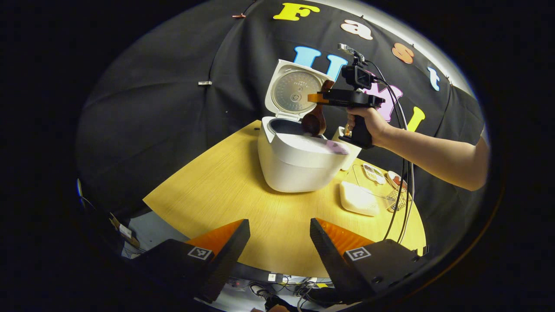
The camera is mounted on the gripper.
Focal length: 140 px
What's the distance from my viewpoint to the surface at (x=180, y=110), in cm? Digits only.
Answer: 60.8
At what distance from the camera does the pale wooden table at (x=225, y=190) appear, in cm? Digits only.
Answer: 34.9
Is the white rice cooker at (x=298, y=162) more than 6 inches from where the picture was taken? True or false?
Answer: true
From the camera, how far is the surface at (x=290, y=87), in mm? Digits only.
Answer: 445
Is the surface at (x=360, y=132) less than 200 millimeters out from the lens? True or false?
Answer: false
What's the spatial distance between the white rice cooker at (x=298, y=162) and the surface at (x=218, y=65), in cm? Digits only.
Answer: 85.2
